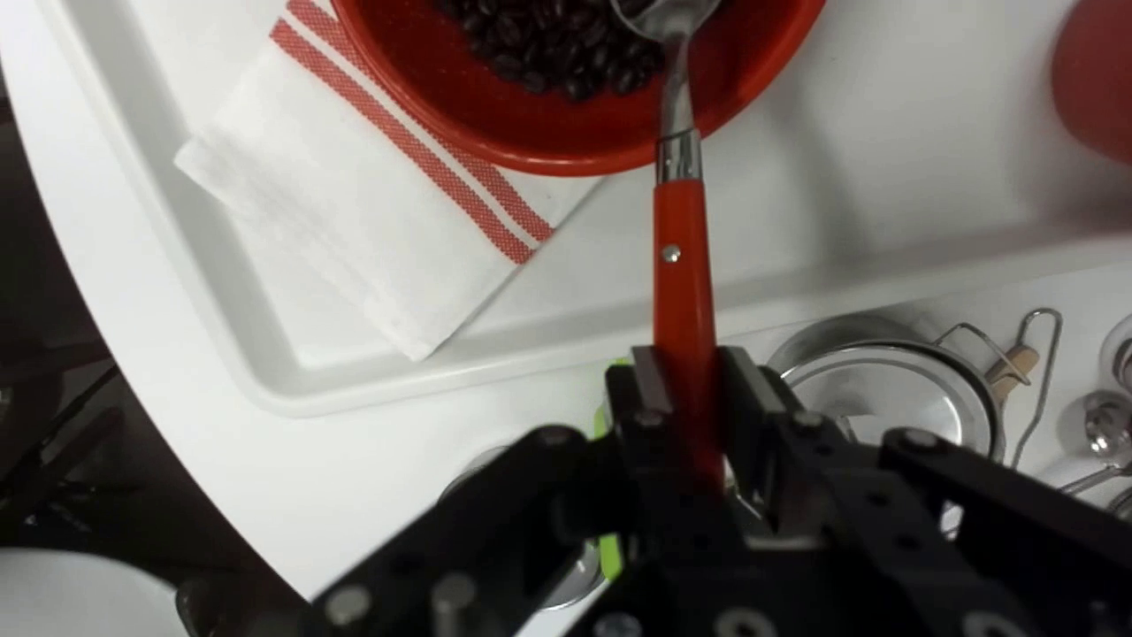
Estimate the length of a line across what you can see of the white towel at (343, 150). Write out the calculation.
Real size ≈ 14.6 cm
Edge pixels: (243, 76), (510, 274)
Size in the image = sqrt((510 - 243)^2 + (274 - 76)^2) = 332 px
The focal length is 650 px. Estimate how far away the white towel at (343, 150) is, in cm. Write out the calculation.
Depth = focal length * real size / size in the image = 650 * 14.6 / 332 = 28.6 cm
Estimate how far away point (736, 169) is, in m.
0.284
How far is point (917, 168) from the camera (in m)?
0.273
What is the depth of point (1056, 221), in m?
0.272
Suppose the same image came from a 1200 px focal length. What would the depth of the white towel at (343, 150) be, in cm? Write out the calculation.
Depth = focal length * real size / size in the image = 1200 * 14.6 / 332 = 52.8 cm
